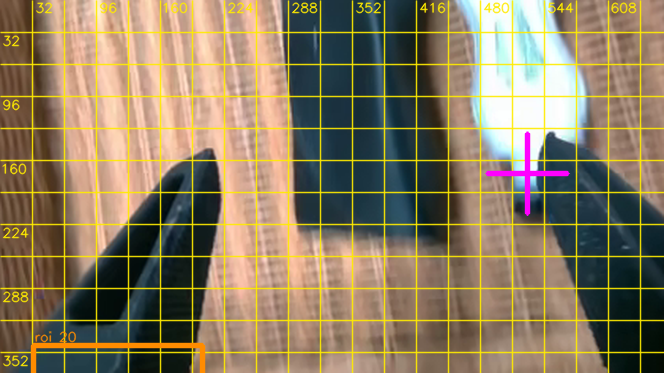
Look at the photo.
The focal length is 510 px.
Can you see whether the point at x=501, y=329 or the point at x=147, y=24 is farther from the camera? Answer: point at x=147, y=24
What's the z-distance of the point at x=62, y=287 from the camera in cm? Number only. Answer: 27.1
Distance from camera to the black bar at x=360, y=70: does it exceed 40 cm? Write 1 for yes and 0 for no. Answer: 0
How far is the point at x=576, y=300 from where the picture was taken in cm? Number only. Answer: 21.9
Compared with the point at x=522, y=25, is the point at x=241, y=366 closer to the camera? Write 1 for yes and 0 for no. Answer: 0
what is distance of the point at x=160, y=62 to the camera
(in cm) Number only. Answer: 27.0
